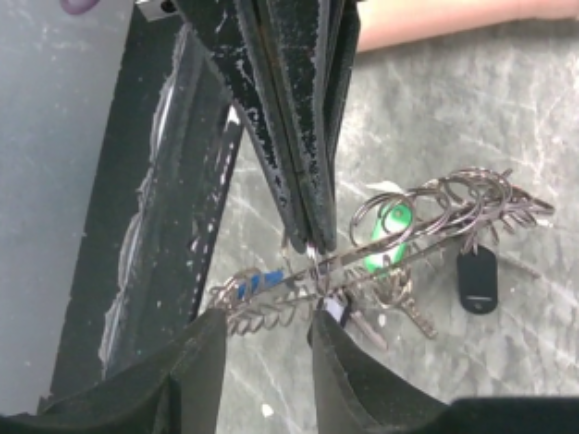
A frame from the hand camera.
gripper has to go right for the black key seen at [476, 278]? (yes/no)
yes
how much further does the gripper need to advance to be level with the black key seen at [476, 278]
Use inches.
3.8 inches
